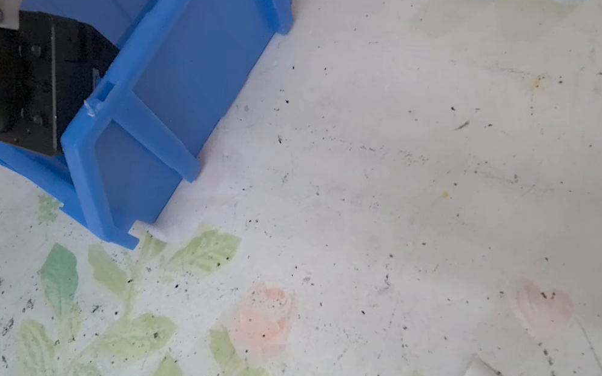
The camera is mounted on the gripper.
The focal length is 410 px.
At which pixel can you see the table, and how far away, in cm? (434, 100), 29.7 centimeters
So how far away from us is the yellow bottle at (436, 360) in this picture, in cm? yellow bottle not visible
